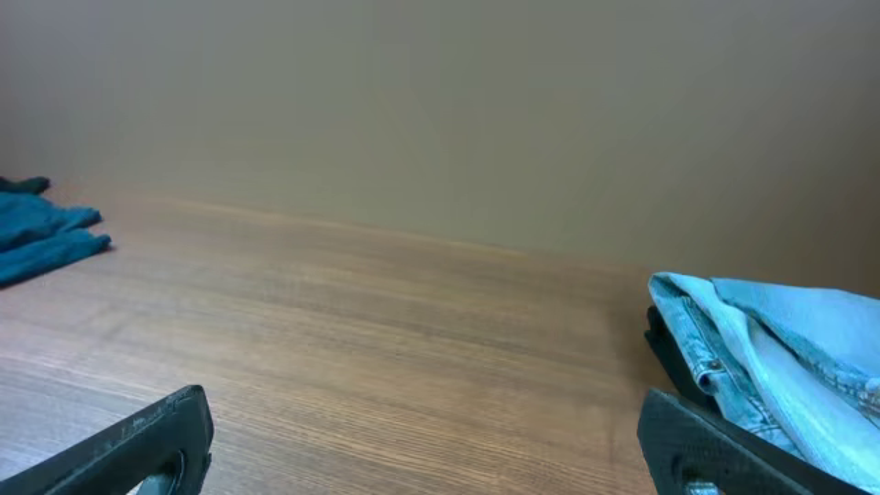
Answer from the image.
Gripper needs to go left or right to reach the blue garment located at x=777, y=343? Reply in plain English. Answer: Right!
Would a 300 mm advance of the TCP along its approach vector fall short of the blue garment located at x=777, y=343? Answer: no
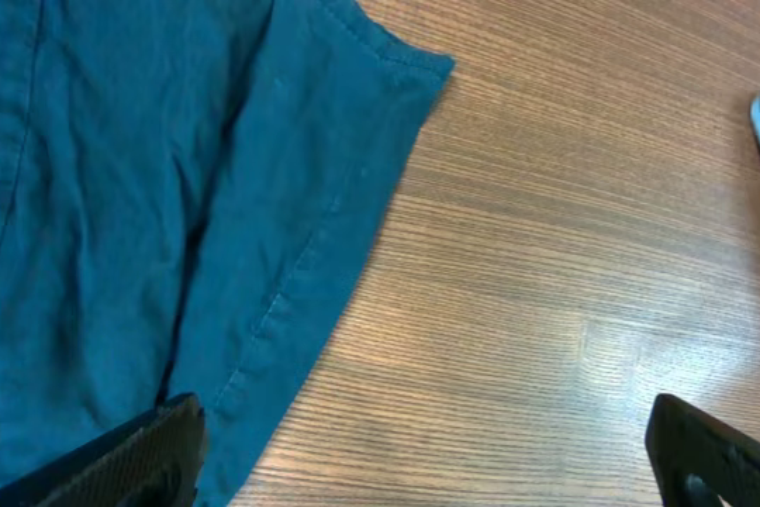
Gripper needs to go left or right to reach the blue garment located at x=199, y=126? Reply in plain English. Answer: Left!
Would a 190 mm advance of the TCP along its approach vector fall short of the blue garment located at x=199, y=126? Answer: no
